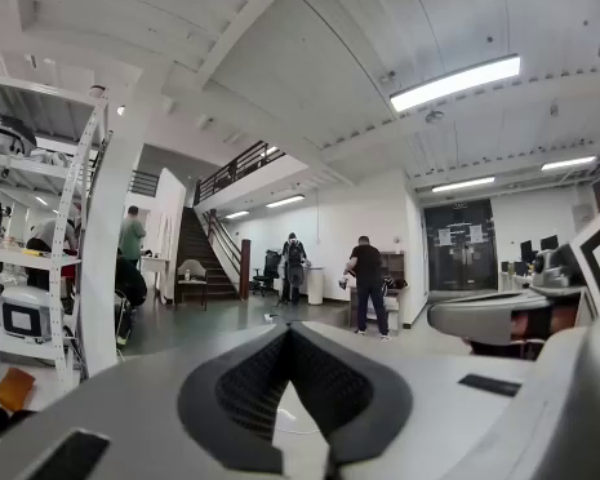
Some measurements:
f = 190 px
camera range to the spot at pixel x=383, y=201	3.21 m
estimated depth of the spot at pixel x=337, y=318	2.92 m
farther one between the spot at pixel x=355, y=196 and the spot at pixel x=160, y=266	The spot at pixel x=355, y=196
depth to the spot at pixel x=152, y=221	4.29 m
viewer distance to the spot at pixel x=429, y=177	3.24 m
true distance the spot at pixel x=337, y=318 to the spot at pixel x=429, y=177	3.01 m
the spot at pixel x=381, y=225 distance from lens	3.22 m
